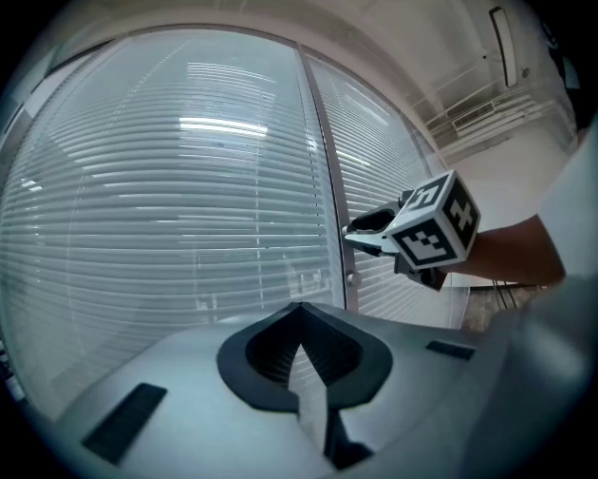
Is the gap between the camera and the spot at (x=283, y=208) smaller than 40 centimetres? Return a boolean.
true
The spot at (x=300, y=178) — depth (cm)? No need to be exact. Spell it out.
twenty-seven centimetres
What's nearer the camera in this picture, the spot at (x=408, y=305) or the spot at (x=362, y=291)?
the spot at (x=362, y=291)
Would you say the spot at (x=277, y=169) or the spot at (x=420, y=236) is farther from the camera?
the spot at (x=277, y=169)
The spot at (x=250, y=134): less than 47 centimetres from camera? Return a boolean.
true
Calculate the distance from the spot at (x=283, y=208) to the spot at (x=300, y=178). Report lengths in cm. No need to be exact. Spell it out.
eight centimetres
